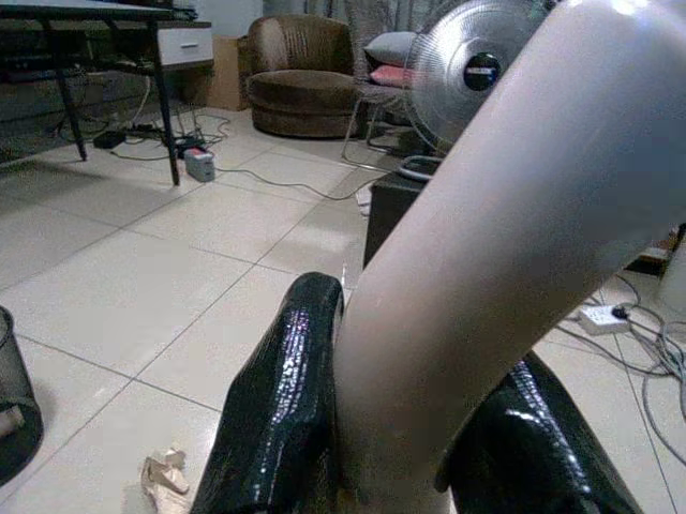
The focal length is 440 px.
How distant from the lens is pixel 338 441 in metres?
0.063

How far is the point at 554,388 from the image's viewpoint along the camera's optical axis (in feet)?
0.204

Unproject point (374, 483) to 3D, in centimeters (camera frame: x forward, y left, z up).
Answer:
(6.6, -0.5, -3.5)

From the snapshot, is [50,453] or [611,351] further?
[611,351]

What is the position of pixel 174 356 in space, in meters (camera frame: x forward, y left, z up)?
(0.980, 0.378, -0.231)

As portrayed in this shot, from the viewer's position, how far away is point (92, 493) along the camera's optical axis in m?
0.721

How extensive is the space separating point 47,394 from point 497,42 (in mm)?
1281

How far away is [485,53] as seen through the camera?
1.081 meters

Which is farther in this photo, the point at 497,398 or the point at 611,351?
the point at 611,351

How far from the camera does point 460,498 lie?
0.218 ft

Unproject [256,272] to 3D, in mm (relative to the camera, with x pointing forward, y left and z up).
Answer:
(1275, 250, -56)

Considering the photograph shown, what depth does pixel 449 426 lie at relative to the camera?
6.0 centimetres

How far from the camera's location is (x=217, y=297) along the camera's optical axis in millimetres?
1167

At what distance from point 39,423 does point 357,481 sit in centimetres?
96.3

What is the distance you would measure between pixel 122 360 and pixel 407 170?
0.852m

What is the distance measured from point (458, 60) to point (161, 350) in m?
1.016

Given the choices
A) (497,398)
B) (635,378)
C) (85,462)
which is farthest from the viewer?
(635,378)

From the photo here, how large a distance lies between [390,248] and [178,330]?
1.084m

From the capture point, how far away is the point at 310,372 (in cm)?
5.9

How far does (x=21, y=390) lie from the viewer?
29.46 inches

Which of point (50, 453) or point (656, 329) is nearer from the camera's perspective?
point (50, 453)

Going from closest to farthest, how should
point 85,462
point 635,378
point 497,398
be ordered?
point 497,398 → point 85,462 → point 635,378

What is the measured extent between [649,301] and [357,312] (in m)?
1.502
